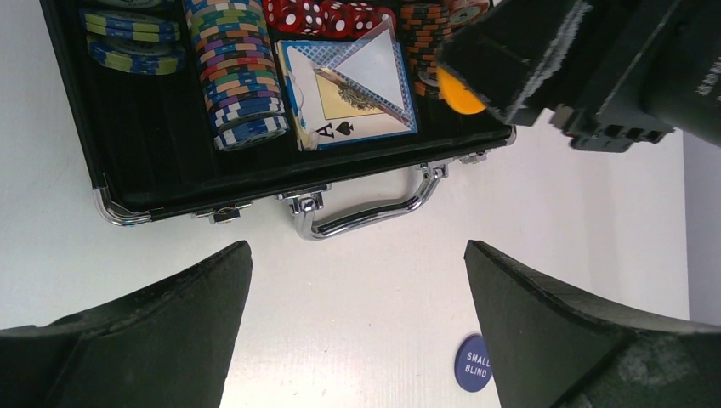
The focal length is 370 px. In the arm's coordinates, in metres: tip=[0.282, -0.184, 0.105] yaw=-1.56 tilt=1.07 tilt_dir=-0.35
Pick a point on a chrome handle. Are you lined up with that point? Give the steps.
Chrome handle: pixel (306, 200)
Where the gripper would land if it went straight down: (276, 244)
Gap right in the picture: about 0.008 m
Gap up in the picture: about 0.027 m
Picture right, in the arm's axes = (cos(yaw), sin(yaw)) = (cos(-1.56), sin(-1.56)) = (0.011, -1.000)
Picture up, in the arm's axes = (-sin(yaw), cos(yaw)) = (1.000, 0.011)
Move = gap right * picture right + gap up * picture up = 0.008 * (0.011, -1.000) + 0.027 * (1.000, 0.011) = (0.027, -0.008) m
Target = tip + move = (0.282, -0.184) + (0.027, -0.008) = (0.309, -0.192) m
Distance to move = sqrt(0.027^2 + (-0.008)^2) = 0.028 m
Lined up (within 0.02 m)? 0.028 >= 0.02, so no
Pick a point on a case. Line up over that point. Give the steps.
Case: pixel (161, 174)
Where the gripper would land if it went straight down: (276, 244)
Gap right in the picture: about -0.068 m
Gap up in the picture: about 0.038 m
Picture right, in the arm's axes = (cos(yaw), sin(yaw)) = (cos(-1.56), sin(-1.56)) = (0.011, -1.000)
Picture up, in the arm's axes = (-sin(yaw), cos(yaw)) = (1.000, 0.011)
Move = gap right * picture right + gap up * picture up = -0.068 * (0.011, -1.000) + 0.038 * (1.000, 0.011) = (0.037, 0.068) m
Target = tip + move = (0.282, -0.184) + (0.037, 0.068) = (0.319, -0.116) m
Distance to move = sqrt(0.037^2 + 0.068^2) = 0.077 m
Lined up before moving (within 0.02 m)? 0.077 >= 0.02, so no
